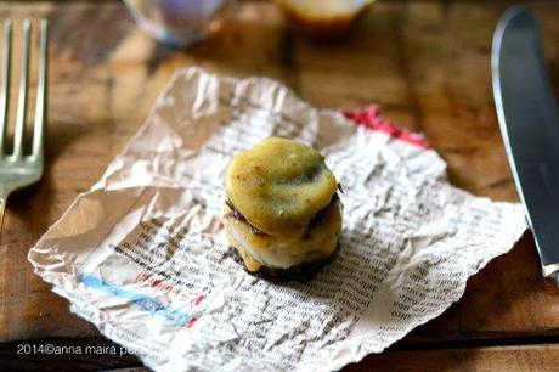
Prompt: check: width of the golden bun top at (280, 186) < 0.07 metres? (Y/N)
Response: Y

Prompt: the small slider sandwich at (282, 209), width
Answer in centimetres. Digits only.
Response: 4.8

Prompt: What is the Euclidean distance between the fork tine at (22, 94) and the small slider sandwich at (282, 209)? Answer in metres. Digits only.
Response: 0.130

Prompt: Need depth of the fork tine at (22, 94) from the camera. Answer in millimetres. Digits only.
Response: 474

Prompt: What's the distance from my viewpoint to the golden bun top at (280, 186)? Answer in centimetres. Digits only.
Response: 41.1

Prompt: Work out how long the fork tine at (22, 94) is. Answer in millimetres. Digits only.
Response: 52

